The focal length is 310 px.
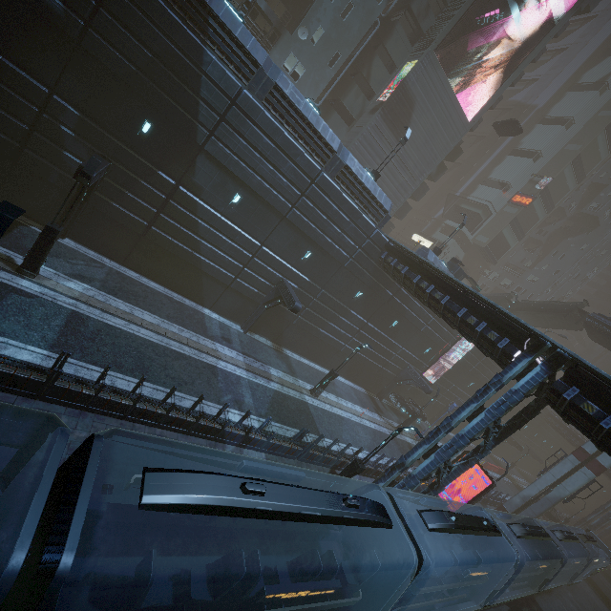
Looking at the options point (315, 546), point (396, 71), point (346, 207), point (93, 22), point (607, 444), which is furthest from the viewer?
point (396, 71)

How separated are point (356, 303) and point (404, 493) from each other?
14356mm

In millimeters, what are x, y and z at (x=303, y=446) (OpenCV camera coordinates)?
(-122, 7177, 15570)

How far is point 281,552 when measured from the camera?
23.5 feet

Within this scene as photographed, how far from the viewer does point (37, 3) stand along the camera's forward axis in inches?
472

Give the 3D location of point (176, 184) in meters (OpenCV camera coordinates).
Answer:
(-7.24, -6.76, 17.09)

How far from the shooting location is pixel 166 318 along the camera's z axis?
17.1 metres

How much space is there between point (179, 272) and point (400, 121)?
25.6 metres

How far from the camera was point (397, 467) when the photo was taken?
15.1 m

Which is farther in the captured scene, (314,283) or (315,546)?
(314,283)

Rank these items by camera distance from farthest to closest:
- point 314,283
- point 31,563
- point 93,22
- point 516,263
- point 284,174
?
point 516,263 > point 314,283 > point 284,174 > point 93,22 > point 31,563

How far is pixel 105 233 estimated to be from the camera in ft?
56.0

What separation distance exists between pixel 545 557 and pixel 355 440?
38.0 feet

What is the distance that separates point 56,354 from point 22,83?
466 inches

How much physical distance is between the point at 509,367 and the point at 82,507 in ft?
50.8

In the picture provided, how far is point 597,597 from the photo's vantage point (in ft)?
116

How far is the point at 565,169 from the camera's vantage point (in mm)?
47188

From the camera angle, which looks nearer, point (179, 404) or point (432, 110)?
point (179, 404)

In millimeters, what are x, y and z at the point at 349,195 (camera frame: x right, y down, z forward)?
(3013, -7484, 20734)

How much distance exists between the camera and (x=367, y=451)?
21.4m

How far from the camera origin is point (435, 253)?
28859 mm

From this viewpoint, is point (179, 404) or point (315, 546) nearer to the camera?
point (315, 546)

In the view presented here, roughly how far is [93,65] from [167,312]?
38.9 ft
